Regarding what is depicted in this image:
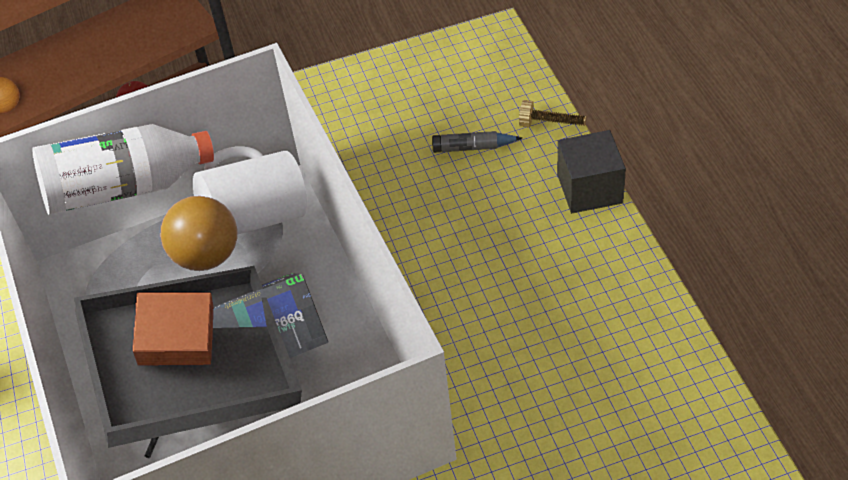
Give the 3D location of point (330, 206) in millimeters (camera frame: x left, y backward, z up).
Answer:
(92, -1208, 33)

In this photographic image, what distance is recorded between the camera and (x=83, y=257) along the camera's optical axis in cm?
125.4

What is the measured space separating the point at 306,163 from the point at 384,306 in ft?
0.724

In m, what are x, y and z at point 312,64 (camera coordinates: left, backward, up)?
(0.240, -2.630, 0.377)

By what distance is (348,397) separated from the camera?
93.7 cm

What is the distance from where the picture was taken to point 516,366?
44.60 inches

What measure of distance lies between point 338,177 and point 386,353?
17.8 cm

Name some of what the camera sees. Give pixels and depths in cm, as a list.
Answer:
- ball [199, 233]: 104.7 cm
- bolt [547, 116]: 130.8 cm

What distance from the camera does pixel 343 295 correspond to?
1197 mm

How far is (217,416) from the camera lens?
97.9 centimetres

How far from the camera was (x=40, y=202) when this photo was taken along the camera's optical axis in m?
1.202

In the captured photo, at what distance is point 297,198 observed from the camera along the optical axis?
1140 mm

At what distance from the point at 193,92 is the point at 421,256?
275 millimetres

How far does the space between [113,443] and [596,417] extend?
42.0 centimetres

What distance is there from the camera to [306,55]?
8.694ft

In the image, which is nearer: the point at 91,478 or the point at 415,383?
the point at 415,383

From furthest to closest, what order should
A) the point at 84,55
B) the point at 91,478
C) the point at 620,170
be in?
the point at 84,55, the point at 620,170, the point at 91,478

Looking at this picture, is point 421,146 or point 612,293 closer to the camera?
point 612,293
